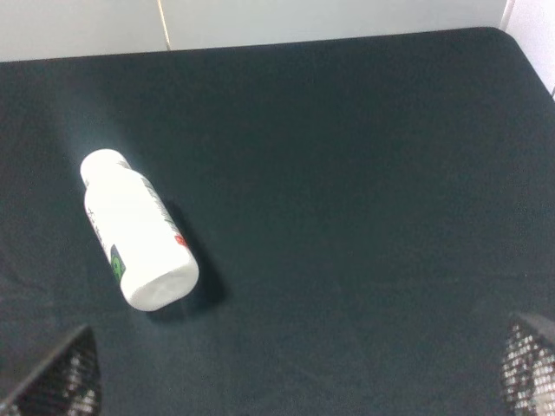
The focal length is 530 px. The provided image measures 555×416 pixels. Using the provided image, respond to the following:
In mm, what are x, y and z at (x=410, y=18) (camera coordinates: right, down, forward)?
(158, -229, 641)

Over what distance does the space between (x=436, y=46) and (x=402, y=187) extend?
0.236m

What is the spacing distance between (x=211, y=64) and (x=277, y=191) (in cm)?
21.4

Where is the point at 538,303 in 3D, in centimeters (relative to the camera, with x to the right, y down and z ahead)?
(19.4, 7.1, 39.8)

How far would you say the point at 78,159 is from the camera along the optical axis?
20.10 inches

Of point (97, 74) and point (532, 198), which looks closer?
point (532, 198)

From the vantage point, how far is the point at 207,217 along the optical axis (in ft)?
1.509

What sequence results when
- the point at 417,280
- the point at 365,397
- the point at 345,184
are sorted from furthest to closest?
1. the point at 345,184
2. the point at 417,280
3. the point at 365,397

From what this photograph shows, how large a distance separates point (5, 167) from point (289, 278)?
11.64 inches

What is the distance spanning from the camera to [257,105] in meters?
0.560

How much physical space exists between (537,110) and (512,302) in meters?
0.241

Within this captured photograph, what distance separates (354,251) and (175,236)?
0.145m

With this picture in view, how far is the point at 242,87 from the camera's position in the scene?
0.580 m

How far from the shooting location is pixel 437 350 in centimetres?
37.6

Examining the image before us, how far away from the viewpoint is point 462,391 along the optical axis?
35.6 centimetres

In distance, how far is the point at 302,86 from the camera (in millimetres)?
580

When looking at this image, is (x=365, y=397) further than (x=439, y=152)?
No

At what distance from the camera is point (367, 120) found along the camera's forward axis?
0.540m

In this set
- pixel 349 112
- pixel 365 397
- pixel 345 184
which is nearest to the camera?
pixel 365 397

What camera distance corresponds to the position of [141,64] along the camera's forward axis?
0.611 meters

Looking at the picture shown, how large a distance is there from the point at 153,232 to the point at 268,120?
0.667 feet

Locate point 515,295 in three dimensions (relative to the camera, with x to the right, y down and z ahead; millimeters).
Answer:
(178, 66, 403)

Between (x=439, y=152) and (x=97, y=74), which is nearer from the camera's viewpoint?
(x=439, y=152)
